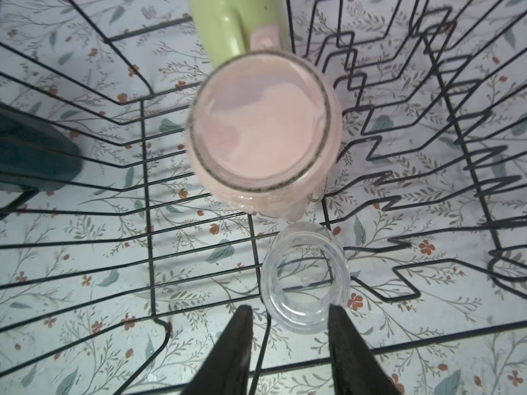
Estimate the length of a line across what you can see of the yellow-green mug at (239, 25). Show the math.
Physical size ≈ 6.8 cm
Opposite edges: (199, 34), (284, 15)
Apparent size = sqrt((284 - 199)^2 + (34 - 15)^2) = 87 px
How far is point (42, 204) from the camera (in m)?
0.274
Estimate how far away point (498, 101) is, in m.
0.248
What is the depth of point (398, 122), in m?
0.255
